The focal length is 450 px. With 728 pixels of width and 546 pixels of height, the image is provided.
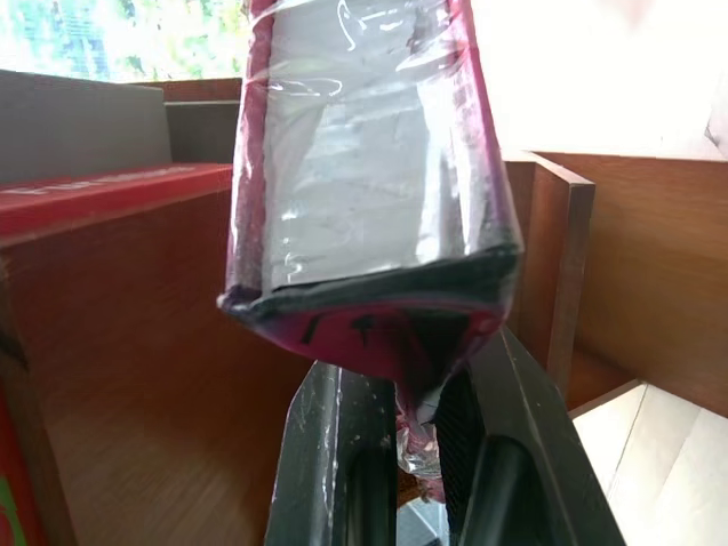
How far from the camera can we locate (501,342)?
72 mm

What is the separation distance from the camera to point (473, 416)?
0.063 m

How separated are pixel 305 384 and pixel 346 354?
1.3 cm

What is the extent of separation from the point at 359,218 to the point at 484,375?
30 millimetres

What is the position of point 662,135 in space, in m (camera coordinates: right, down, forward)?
(0.214, -0.099, 0.320)

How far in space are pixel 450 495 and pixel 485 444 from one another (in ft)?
0.037

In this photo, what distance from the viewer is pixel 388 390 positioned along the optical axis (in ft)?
0.220

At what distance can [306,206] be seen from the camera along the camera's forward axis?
0.061 metres

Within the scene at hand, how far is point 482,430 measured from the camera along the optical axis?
0.199 ft

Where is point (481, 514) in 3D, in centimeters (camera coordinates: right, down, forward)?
(1.6, 3.3, 6.0)

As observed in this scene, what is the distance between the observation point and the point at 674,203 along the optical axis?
315 millimetres

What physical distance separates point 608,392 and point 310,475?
36.2 centimetres

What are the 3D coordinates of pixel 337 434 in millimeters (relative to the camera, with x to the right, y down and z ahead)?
(-4, 22, 61)

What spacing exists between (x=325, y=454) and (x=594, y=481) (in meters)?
0.036

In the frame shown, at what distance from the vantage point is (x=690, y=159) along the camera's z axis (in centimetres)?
30.3

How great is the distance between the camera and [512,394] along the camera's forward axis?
0.065 meters

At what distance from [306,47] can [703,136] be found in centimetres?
32.8

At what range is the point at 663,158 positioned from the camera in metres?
0.319
